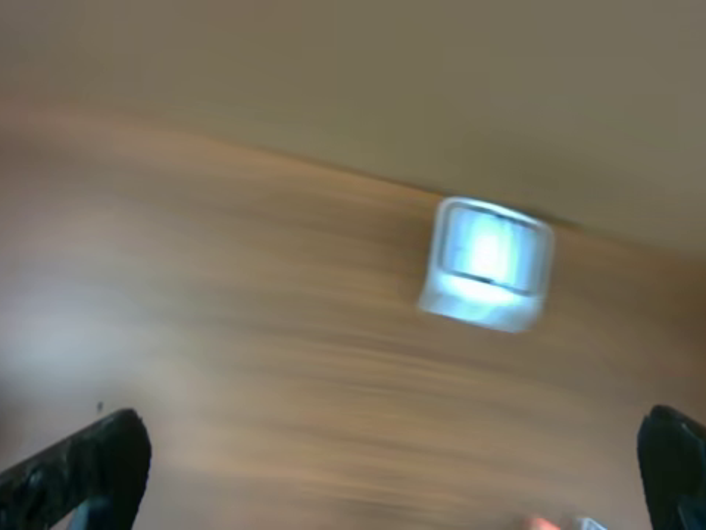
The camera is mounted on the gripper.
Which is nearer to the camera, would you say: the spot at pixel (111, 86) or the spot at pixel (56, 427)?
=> the spot at pixel (56, 427)
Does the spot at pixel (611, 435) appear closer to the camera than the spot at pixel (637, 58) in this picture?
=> no
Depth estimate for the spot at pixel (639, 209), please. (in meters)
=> 0.608 m
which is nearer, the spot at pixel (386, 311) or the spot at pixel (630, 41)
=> the spot at pixel (630, 41)
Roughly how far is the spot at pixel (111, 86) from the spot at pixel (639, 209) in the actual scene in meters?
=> 0.674 m
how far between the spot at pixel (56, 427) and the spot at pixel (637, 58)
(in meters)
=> 0.645 m
